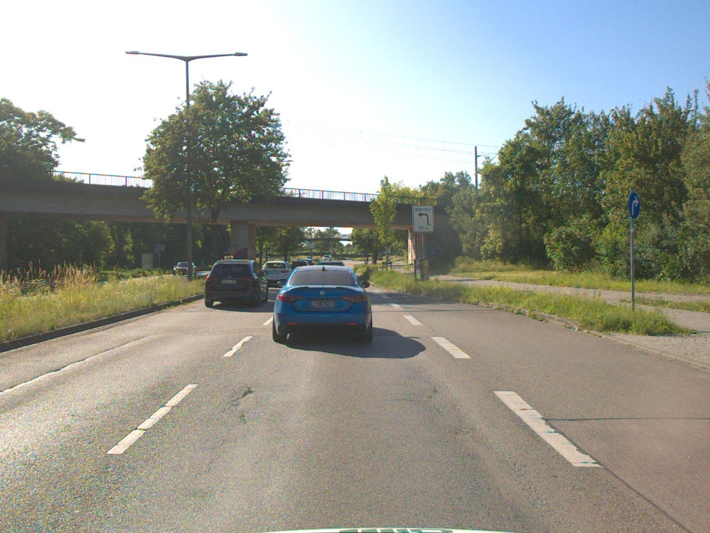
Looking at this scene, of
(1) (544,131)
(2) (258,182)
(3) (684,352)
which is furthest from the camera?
(1) (544,131)

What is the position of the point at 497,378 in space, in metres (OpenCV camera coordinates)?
(1.89, 1.42, 9.54)

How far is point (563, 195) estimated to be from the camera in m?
58.9

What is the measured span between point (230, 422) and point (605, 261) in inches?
1039

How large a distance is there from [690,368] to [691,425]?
3829 mm

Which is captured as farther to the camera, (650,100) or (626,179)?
(650,100)

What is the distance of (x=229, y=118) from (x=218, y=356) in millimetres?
30293

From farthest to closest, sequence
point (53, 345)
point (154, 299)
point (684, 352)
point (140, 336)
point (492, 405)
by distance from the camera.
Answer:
point (154, 299) → point (140, 336) → point (53, 345) → point (684, 352) → point (492, 405)

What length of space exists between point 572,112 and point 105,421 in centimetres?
6399

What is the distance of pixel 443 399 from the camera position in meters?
8.21

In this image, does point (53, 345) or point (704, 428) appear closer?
point (704, 428)

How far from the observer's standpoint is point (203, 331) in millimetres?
16044

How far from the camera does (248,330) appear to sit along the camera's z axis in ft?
53.1

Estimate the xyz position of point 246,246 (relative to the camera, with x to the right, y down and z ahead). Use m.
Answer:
(-8.75, -1.53, 57.71)

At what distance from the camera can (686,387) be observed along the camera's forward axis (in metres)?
8.79

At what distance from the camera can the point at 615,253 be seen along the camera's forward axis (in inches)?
1188

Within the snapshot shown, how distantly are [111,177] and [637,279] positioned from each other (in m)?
33.9

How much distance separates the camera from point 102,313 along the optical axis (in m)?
17.8

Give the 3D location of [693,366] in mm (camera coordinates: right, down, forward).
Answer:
(5004, 1404, 10584)

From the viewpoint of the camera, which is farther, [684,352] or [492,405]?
[684,352]

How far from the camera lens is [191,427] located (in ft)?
21.8

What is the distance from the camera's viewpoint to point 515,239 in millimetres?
58424

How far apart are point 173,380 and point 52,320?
710cm
